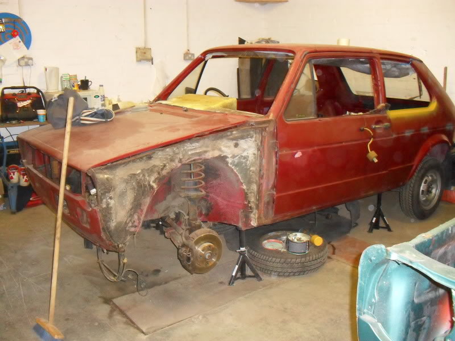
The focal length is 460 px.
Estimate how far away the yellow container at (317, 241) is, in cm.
318.5
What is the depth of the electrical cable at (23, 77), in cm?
462.4
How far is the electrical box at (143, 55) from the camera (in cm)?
550.0
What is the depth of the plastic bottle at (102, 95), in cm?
484.3
